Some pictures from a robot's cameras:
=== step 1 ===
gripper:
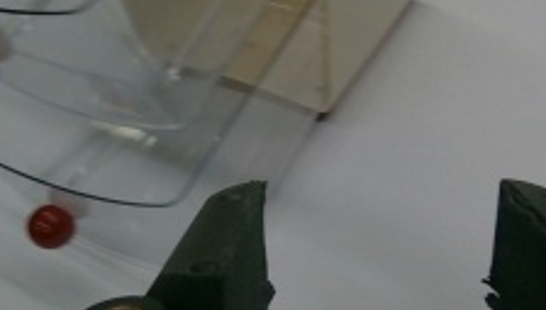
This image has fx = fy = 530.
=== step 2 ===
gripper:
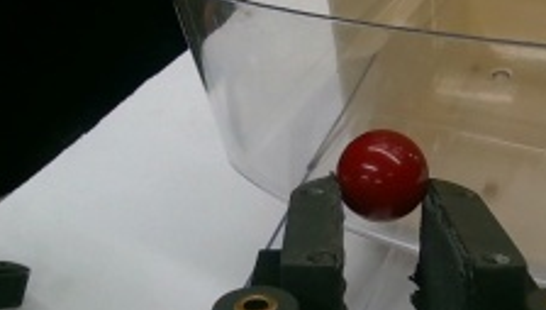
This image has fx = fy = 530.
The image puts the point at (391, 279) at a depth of 9.6 inches.
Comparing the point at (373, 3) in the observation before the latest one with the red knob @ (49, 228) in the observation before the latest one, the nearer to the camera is the red knob @ (49, 228) in the observation before the latest one.
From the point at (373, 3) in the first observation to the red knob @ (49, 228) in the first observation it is 7.6 inches.
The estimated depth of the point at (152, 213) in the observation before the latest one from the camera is 10.0 inches.
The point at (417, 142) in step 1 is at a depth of 10.5 inches.
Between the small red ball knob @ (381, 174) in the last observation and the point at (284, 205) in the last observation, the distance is 7.8 inches.
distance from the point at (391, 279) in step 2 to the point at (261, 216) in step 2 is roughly 3.3 inches
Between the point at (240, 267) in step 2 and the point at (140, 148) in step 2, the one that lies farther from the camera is the point at (140, 148) in step 2.
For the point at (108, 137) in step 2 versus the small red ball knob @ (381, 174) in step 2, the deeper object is the point at (108, 137) in step 2.
